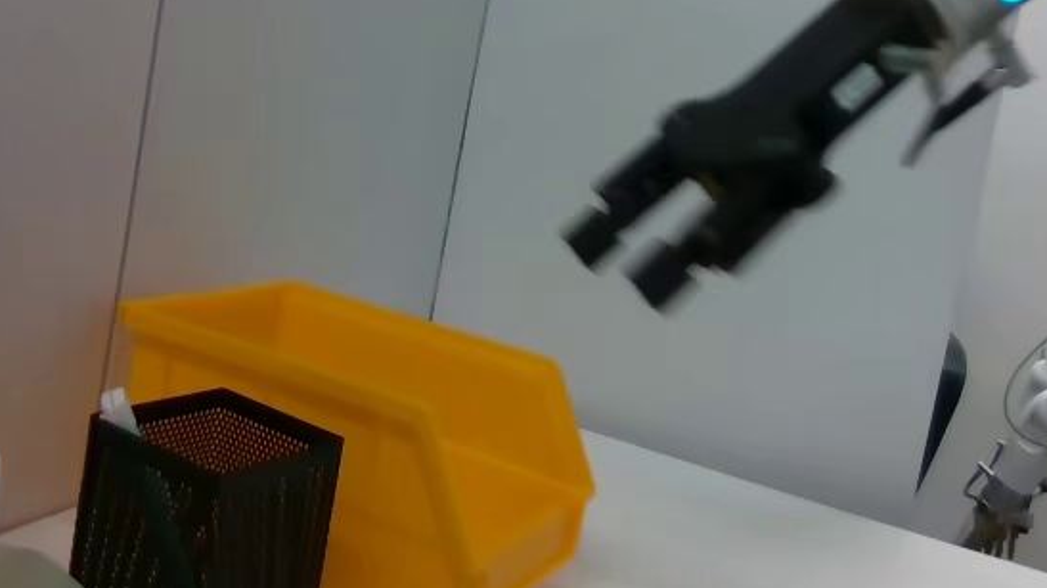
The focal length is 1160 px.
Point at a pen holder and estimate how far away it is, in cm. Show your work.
Location: (203, 514)
Opposite edges: (82, 495), (328, 532)
Size in the image = √((328 - 82)² + (532 - 495)²) = 249 px
Actual size ≈ 9.5 cm
Depth = focal length · actual size / size in the image = 1160 · 9.5 / 249 = 44.3 cm
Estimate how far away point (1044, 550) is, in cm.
235.5
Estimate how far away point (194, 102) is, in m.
0.65
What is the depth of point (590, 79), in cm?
95.0
